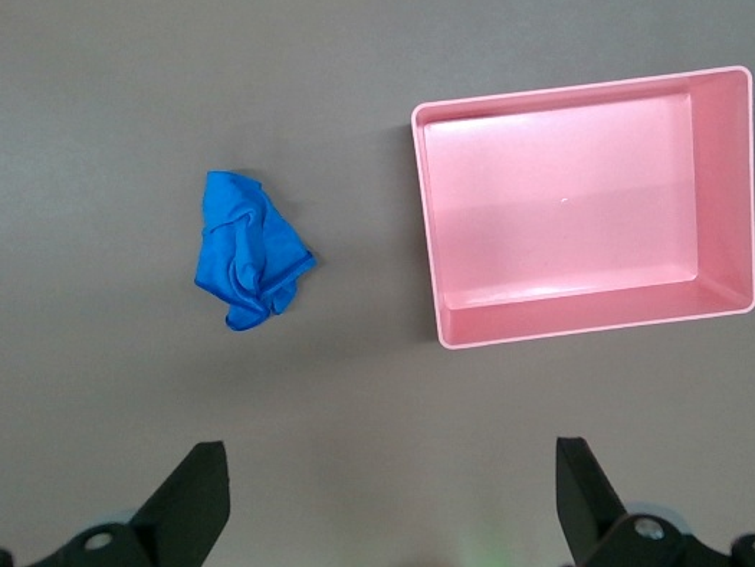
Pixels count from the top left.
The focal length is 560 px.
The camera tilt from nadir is 15°.
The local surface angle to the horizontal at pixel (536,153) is 1°.
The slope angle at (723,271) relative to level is 82°.
